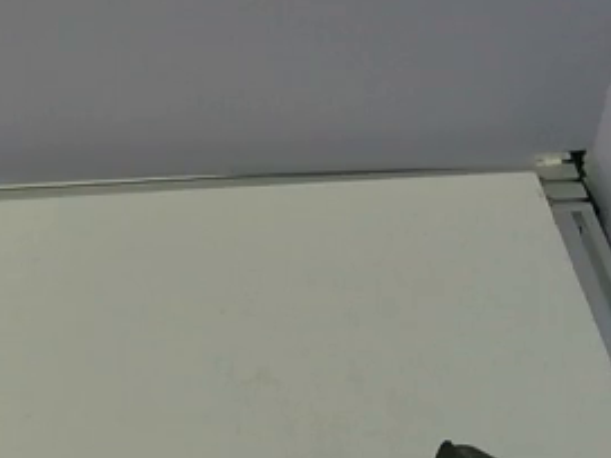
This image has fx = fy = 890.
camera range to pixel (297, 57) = 78.5 centimeters
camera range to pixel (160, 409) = 60.7 centimeters
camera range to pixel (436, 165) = 86.6 centimeters
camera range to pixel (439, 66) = 80.0 centimeters
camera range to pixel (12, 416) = 60.2 centimeters
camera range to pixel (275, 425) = 59.7 centimeters
